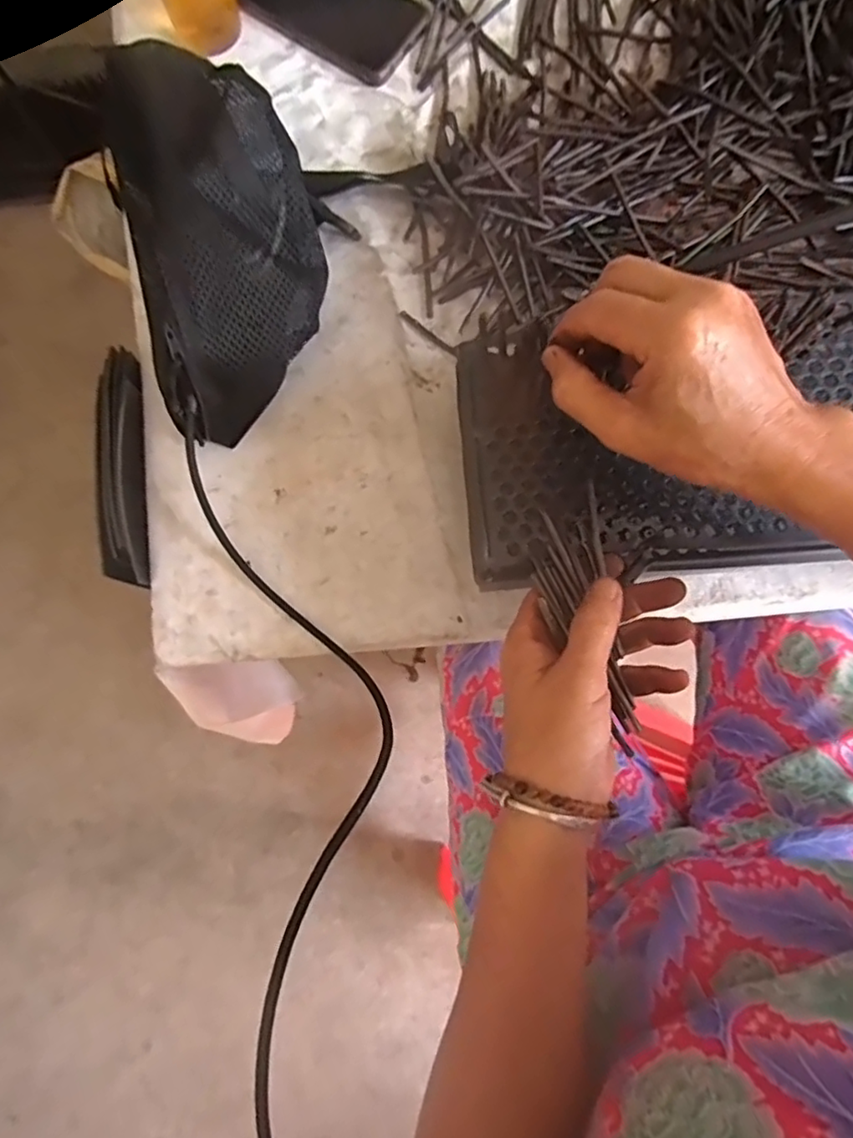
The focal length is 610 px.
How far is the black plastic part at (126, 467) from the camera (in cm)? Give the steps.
Endpoints: (114, 348), (124, 583)
Physical size ≈ 16.1 cm
Size in pixels = √((124 − 114)² + (583 − 348)²) = 235 px
Distance = focal length × physical size ÷ size in pixels = 610 × 16.1 ÷ 235 = 41.8 cm
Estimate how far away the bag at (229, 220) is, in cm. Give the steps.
Endpoints: (147, 40), (234, 448)
Physical size ≈ 26.5 cm
Size in pixels = √((234 − 147)² + (448 − 40)²) = 417 px
Distance = focal length × physical size ÷ size in pixels = 610 × 26.5 ÷ 417 = 38.8 cm
